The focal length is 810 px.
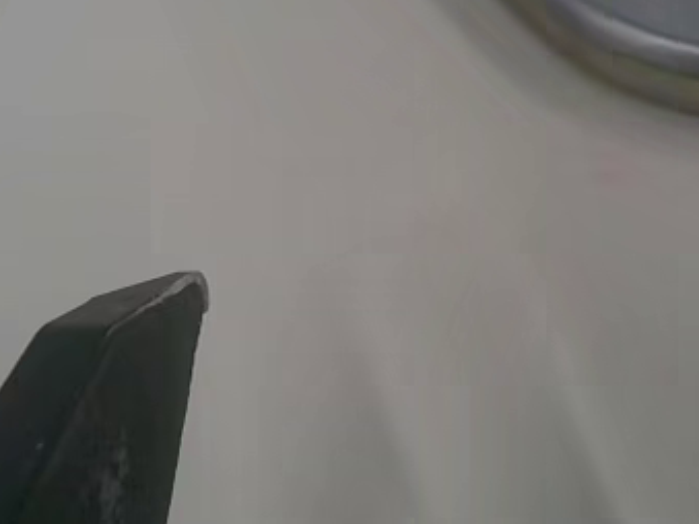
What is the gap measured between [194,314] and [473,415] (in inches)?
2.57

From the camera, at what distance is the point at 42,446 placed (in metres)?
0.064

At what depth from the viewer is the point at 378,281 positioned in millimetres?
161

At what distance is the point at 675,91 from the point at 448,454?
9.3 centimetres

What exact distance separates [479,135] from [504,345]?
4.8 centimetres

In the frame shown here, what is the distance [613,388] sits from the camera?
5.70 inches

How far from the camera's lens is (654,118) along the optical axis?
16.9 cm

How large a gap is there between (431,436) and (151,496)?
0.240 ft

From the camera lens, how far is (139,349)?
0.082 meters

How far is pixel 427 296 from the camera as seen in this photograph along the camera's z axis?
0.158m

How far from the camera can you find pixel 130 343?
7.9cm

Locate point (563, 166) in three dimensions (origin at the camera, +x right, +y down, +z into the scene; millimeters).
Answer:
(45, -20, 167)

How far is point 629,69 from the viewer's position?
6.97 inches

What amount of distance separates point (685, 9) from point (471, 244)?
8.1cm

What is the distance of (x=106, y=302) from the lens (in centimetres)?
8.9

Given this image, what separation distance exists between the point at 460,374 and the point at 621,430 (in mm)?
30

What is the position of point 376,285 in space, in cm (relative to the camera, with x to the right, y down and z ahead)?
(0.6, 0.5, 16.1)

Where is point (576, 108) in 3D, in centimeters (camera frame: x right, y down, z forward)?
(5.0, -3.4, 17.3)
